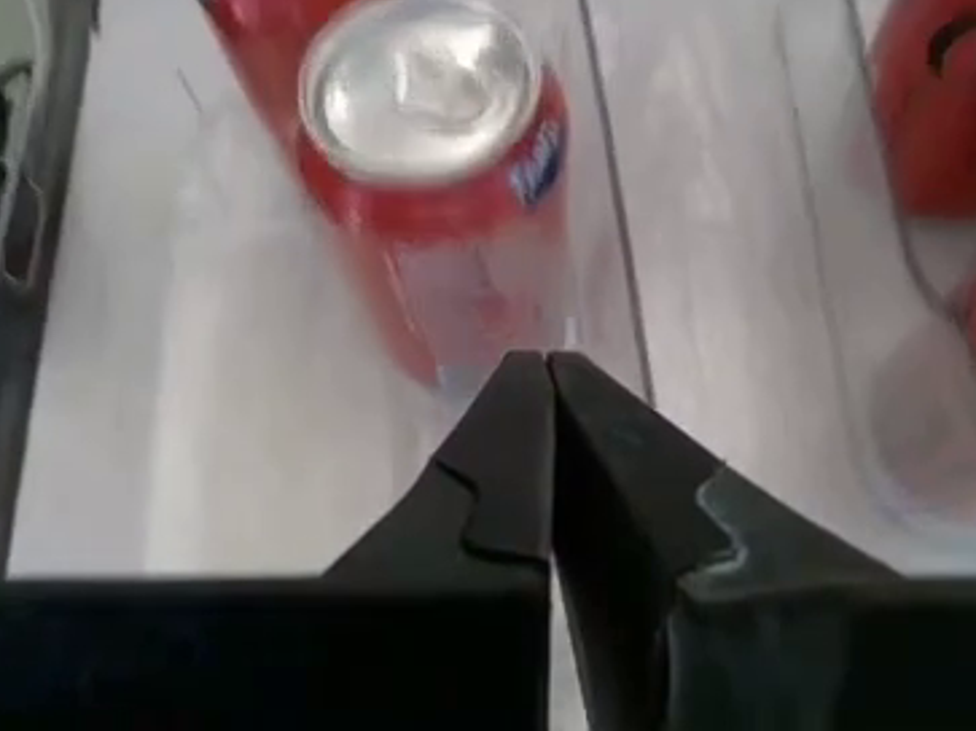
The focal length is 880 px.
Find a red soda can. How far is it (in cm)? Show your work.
Location: (434, 103)
Endpoints: (339, 234), (567, 120)
Size in pixels = √((567 - 339)² + (234 - 120)²) = 255 px
Physical size ≈ 5.9 cm
Depth = focal length × physical size / size in pixels = 880 × 5.9 / 255 = 20.4 cm
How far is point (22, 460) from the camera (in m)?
0.295
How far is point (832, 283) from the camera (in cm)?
30.2
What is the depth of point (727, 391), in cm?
28.8
